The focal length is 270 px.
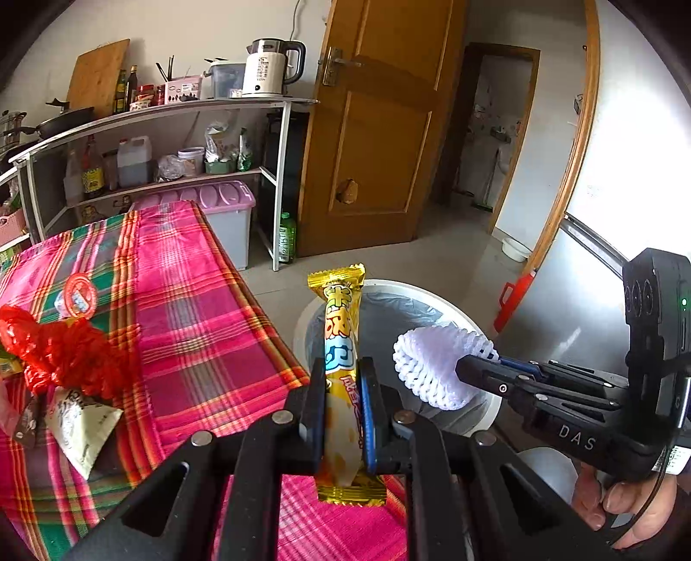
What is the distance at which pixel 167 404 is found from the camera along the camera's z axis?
0.446 feet

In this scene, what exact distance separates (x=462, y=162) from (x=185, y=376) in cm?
324.4

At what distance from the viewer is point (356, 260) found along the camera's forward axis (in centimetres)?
133.0

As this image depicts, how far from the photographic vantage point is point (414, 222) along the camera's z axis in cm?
152.0

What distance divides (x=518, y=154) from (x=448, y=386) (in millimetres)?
2459

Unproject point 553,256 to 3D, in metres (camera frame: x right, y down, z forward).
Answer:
(0.487, -0.092, 0.465)

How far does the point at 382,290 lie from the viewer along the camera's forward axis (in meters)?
0.361

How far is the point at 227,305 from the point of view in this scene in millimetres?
220

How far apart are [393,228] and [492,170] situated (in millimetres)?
2623

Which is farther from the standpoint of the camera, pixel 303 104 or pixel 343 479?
pixel 303 104

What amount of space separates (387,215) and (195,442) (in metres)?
1.432

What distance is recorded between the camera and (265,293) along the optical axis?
1.023 meters

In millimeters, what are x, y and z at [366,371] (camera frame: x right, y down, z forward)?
(10, 30, 103)

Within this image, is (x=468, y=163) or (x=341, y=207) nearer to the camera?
(x=341, y=207)

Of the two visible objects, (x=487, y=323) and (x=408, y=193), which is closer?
(x=487, y=323)

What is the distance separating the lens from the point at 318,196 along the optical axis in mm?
1101

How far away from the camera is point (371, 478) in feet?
0.258

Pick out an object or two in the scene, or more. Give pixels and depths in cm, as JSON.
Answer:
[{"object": "yellow wrapper", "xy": [340, 345], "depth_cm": 11.1}]
